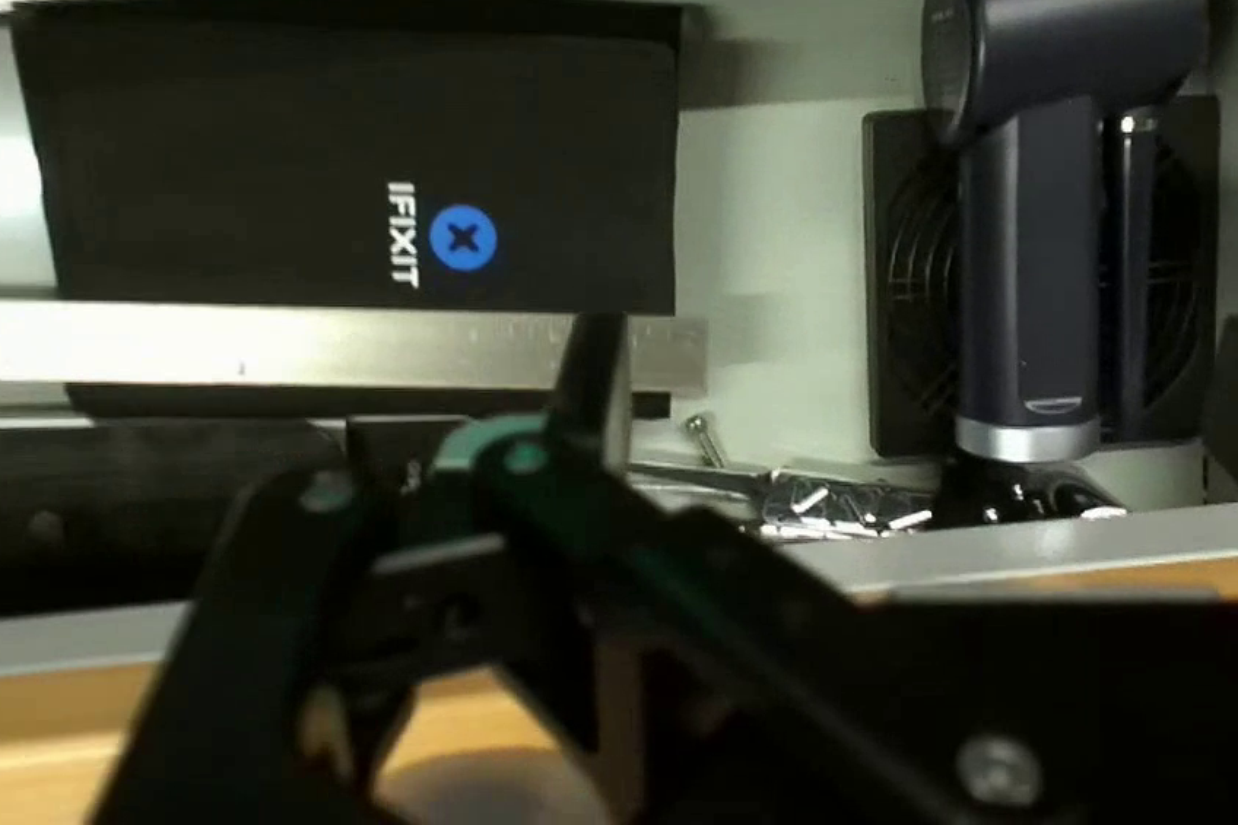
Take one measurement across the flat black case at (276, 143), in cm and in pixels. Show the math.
Real span ~ 19.4 cm
Opposite edges: (34, 138), (674, 153)
Span in pixels = sqrt((674 - 34)**2 + (153 - 138)**2) = 640 px
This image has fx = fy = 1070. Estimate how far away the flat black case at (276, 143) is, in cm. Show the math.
Distance = focal length * real span / span in pixels = 1070 * 19.4 / 640 = 32.4 cm
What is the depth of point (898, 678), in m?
0.074
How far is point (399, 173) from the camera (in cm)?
33.2
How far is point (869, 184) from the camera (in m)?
0.377
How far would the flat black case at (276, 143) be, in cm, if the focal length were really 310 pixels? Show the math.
Distance = focal length * real span / span in pixels = 310 * 19.4 / 640 = 9.4 cm
